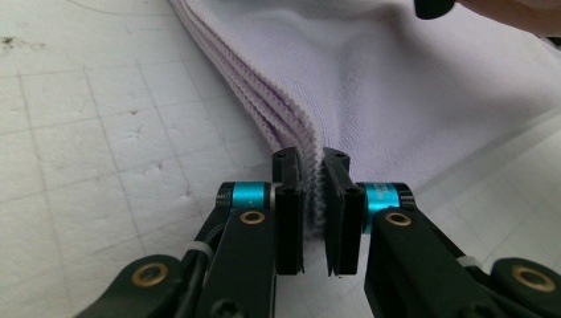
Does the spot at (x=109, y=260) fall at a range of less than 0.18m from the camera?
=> yes
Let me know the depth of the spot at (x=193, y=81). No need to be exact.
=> 0.13m
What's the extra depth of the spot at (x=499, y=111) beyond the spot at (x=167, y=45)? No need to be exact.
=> 0.08m
